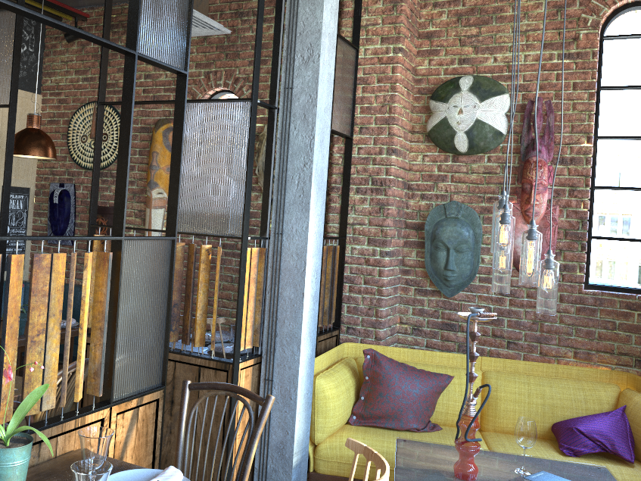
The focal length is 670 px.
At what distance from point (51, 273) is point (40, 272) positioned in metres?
0.05

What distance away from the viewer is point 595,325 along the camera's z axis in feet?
13.9

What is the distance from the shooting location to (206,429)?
3233 mm

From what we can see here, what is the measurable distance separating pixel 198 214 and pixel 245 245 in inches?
11.9

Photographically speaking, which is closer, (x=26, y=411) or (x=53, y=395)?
(x=26, y=411)

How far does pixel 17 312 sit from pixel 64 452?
21.0 inches

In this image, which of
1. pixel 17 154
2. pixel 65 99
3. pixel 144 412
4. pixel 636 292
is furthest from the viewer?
pixel 65 99

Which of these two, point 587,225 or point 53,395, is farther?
point 587,225

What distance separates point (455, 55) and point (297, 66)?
163cm

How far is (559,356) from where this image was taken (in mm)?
4324

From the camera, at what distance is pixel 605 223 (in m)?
4.34

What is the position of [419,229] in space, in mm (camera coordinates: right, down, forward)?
(669, -76, 4647)

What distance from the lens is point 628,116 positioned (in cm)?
429

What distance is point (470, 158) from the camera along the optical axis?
451 centimetres

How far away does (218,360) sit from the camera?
3200 mm

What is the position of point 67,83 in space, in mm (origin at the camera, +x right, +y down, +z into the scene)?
(-2321, -1437, 5865)

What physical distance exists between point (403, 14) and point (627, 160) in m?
1.65

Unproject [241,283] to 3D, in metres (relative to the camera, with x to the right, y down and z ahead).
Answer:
(-0.38, 0.20, 3.16)

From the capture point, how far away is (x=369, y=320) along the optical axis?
440cm

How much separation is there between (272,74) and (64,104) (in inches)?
129

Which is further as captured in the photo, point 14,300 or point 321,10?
point 321,10

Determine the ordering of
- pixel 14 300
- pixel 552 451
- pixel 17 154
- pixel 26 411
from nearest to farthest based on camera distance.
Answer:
pixel 26 411 < pixel 14 300 < pixel 552 451 < pixel 17 154

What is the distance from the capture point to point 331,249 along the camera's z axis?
13.9 ft
